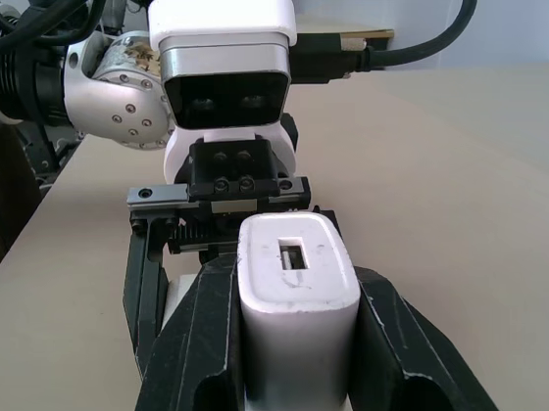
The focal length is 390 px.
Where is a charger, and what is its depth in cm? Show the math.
Location: (297, 295)
Opposite edges: (245, 334), (352, 334)
Apparent size = 352 − 245 = 107 px
Real size ≈ 2.0 cm
Depth = focal length × real size ÷ apparent size = 390 × 2.0 ÷ 107 = 7.3 cm
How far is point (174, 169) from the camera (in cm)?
18.5
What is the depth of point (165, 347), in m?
0.06
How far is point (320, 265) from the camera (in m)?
0.08
